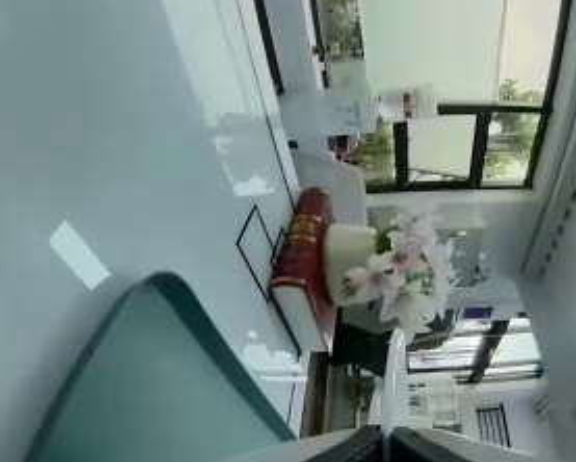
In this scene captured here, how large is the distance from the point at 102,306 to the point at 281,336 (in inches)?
10.48

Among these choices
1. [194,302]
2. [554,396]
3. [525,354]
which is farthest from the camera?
[525,354]

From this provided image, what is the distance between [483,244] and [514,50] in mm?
2155

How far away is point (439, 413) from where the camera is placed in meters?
4.786

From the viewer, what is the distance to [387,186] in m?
3.349

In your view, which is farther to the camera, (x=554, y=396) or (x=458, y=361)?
(x=458, y=361)

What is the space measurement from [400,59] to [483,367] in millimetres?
5232

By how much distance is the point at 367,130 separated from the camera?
2.341 metres

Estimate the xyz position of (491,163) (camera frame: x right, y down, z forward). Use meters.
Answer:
(2.101, -0.792, 2.840)

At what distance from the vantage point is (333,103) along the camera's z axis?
7.587 ft

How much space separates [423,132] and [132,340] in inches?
127.01

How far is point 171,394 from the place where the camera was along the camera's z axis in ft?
0.640

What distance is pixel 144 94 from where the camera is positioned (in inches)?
8.20

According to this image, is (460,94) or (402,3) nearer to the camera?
(402,3)

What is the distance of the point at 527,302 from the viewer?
3014mm

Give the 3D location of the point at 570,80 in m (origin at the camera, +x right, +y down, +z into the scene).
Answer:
(2.316, -1.449, 1.902)

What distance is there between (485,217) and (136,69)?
3.566 metres

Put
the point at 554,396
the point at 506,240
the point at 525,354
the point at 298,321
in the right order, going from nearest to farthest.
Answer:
the point at 298,321 < the point at 554,396 < the point at 506,240 < the point at 525,354

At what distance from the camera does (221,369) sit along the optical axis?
0.819 feet

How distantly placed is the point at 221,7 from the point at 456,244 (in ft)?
9.877

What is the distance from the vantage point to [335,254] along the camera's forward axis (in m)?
0.423

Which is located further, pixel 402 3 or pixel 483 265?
pixel 483 265

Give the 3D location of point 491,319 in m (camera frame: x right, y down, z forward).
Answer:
(3.140, 1.362, 4.038)
